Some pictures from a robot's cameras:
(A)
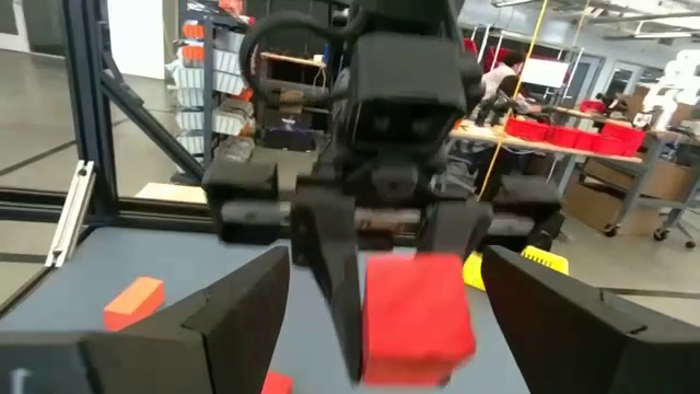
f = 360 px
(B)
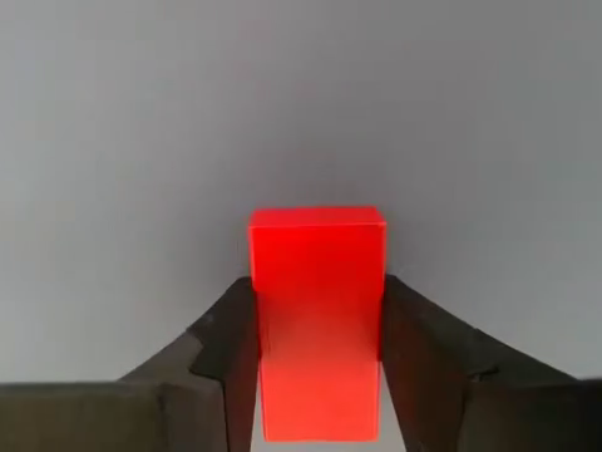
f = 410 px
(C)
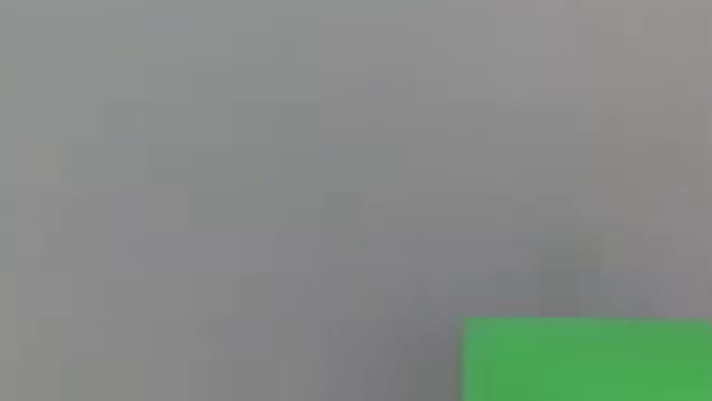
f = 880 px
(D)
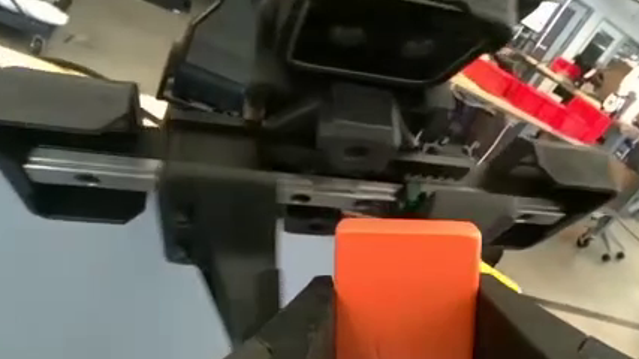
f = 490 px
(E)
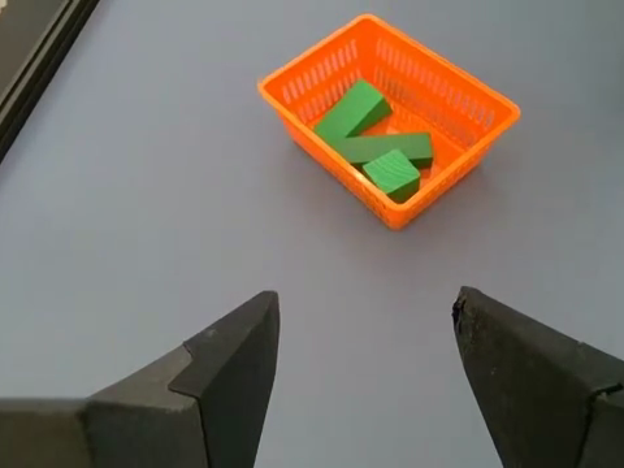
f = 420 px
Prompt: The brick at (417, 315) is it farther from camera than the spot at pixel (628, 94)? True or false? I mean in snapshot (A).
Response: false

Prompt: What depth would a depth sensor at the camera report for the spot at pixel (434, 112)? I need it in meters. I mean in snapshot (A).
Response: From where the picture was taken, the spot at pixel (434, 112) is about 0.154 m away.

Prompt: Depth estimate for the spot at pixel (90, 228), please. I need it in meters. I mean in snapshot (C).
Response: The image puts the spot at pixel (90, 228) at a depth of 0.117 m.

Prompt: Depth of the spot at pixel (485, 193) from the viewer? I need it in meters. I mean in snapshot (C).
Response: The camera sees the spot at pixel (485, 193) at a depth of 0.116 m.

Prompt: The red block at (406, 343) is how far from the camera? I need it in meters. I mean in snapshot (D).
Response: The red block at (406, 343) sits 0.089 m from the camera.

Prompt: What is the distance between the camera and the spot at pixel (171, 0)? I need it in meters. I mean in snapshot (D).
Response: Relative to the camera, the spot at pixel (171, 0) sits at a depth of 3.498 m.

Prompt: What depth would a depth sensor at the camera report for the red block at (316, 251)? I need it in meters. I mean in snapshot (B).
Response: The depth of the red block at (316, 251) is 0.095 m.

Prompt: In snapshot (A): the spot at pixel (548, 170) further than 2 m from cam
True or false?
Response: true

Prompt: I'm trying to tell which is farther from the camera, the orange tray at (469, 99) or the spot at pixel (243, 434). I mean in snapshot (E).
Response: When the orange tray at (469, 99) and the spot at pixel (243, 434) are compared by camera distance, the farther is the orange tray at (469, 99).

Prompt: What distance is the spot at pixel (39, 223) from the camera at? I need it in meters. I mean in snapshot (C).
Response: The distance between the lens and the spot at pixel (39, 223) is 0.117 m.

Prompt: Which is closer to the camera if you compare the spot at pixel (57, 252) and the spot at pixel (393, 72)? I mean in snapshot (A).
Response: Comparing the spot at pixel (57, 252) and the spot at pixel (393, 72), the smaller distance from the camera belongs to the spot at pixel (393, 72).

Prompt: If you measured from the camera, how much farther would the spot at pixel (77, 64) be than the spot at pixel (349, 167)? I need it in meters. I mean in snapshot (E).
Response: Compared with the spot at pixel (349, 167), the spot at pixel (77, 64) is farther from the lens by 0.184 m.

